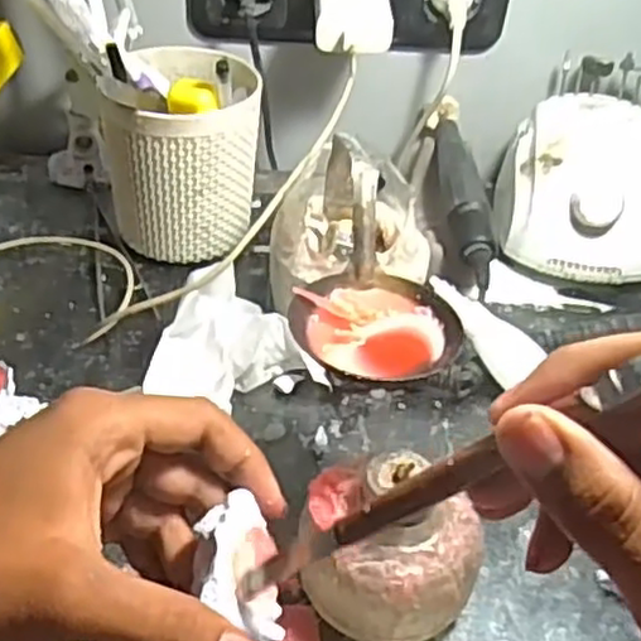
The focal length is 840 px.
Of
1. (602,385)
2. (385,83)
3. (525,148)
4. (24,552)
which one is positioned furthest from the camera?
(385,83)

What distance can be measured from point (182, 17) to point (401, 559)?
412mm

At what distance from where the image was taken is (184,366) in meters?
0.411

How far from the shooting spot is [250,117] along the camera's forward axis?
0.497 metres

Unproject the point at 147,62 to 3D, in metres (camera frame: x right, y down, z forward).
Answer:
(-0.112, -0.166, 0.535)

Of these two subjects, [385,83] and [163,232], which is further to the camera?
[385,83]

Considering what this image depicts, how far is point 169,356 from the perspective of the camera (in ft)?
1.347

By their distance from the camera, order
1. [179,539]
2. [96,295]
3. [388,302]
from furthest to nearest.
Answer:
[96,295]
[388,302]
[179,539]

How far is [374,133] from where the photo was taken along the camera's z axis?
2.141 feet

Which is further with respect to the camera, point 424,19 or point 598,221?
point 424,19

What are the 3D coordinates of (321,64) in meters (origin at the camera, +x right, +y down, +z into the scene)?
(0.000, -0.188, 0.614)

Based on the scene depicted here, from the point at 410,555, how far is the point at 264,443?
12.4cm

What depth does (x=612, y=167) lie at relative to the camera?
535 mm

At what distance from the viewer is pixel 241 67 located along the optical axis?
0.521m

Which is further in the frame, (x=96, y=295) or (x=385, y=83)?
(x=385, y=83)

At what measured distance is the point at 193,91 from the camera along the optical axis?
0.468 meters

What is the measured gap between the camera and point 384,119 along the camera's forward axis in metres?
0.646

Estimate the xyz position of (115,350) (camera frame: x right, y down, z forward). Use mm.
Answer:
(-119, 17, 484)

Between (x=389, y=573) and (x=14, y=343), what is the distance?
0.260 meters

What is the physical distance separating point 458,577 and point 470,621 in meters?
0.043

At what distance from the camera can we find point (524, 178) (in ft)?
1.812

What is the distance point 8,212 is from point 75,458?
344mm
